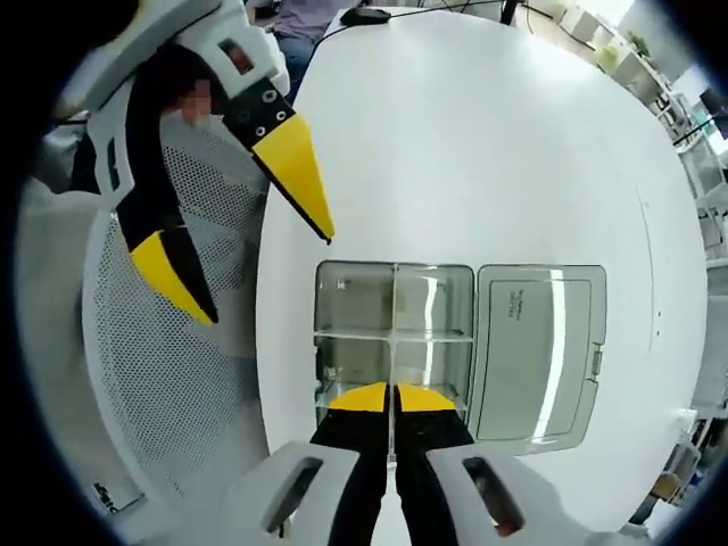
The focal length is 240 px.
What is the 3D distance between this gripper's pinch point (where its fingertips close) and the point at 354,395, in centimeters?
4.4

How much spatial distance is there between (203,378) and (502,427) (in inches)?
11.40

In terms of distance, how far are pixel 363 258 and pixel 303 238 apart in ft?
0.21

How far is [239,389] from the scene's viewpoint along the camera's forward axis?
0.717 ft

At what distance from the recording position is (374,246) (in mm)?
220

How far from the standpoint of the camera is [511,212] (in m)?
0.22

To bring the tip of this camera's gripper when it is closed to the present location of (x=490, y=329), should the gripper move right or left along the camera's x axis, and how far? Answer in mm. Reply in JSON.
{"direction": "right", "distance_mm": 74}

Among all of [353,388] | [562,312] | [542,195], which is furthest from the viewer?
[542,195]

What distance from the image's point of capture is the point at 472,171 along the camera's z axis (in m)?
0.23

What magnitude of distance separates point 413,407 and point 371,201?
191 mm

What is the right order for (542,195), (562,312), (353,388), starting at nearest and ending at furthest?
(562,312) → (353,388) → (542,195)

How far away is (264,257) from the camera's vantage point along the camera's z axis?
0.733ft

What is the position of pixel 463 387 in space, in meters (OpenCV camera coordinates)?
(0.063, 0.085, 0.165)

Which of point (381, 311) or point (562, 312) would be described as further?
point (381, 311)

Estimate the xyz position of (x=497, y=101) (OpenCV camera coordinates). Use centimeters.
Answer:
(15.9, -24.3, 23.7)

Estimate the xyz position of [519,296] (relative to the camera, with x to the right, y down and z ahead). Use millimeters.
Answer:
(108, 15, 168)

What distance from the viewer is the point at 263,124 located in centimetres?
6.3

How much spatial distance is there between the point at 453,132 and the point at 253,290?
0.961ft

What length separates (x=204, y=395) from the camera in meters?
0.18

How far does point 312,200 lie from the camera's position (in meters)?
0.08

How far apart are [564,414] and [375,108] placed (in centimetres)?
37.7

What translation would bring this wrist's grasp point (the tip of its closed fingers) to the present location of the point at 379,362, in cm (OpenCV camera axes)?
(-1.4, 2.1, 7.9)

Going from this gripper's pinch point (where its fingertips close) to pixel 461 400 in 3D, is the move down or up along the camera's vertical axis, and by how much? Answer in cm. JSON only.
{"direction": "down", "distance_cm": 4.1}

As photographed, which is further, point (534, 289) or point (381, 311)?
point (381, 311)

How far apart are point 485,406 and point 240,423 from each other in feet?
0.86

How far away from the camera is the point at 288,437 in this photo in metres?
0.20

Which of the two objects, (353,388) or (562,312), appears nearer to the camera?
(562,312)
